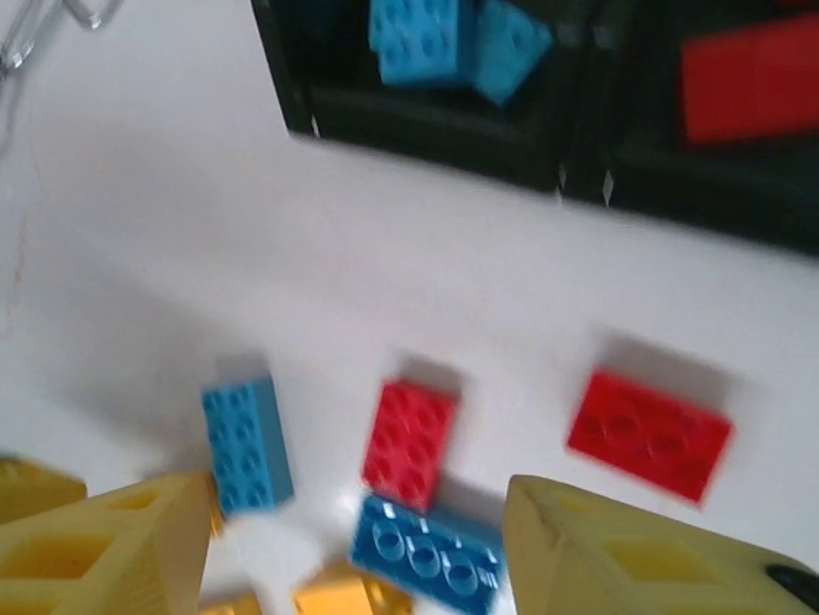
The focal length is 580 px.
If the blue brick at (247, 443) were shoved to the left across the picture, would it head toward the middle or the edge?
The edge.
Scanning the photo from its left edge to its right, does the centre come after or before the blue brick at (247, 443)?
After.
